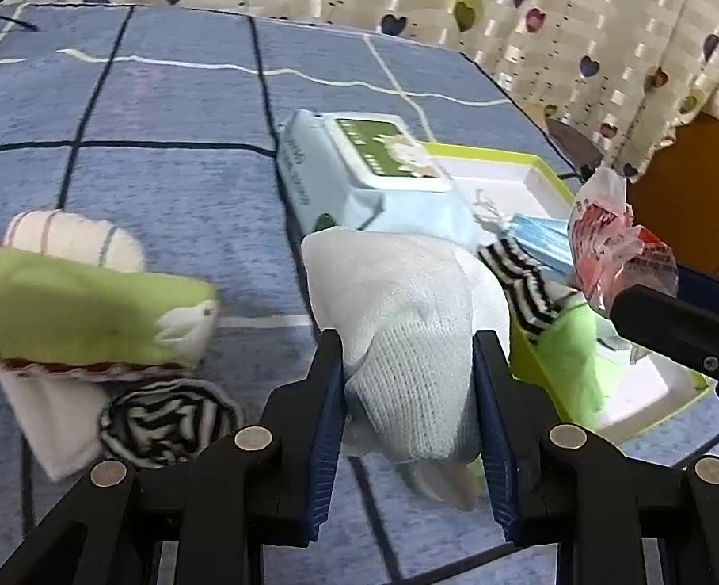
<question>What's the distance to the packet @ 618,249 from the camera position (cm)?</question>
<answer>14.5 cm</answer>
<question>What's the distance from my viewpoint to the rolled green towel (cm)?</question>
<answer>18.8 cm</answer>
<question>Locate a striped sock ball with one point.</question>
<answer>170,419</answer>
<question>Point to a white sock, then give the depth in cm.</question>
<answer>416,316, 10.7 cm</answer>
